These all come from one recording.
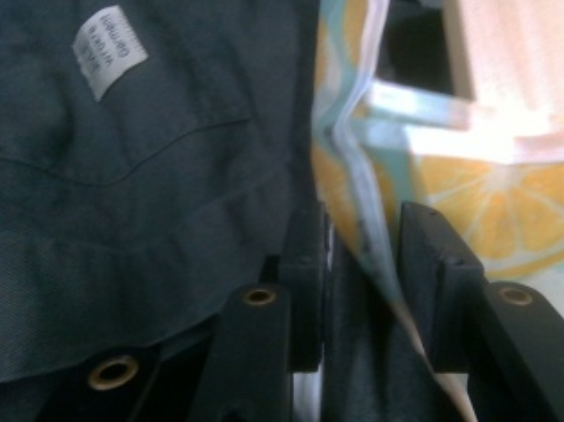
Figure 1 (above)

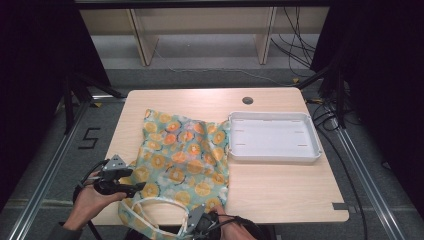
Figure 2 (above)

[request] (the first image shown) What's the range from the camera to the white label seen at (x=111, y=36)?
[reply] About 0.159 meters.
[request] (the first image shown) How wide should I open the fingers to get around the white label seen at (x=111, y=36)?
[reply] About 0.025 meters.
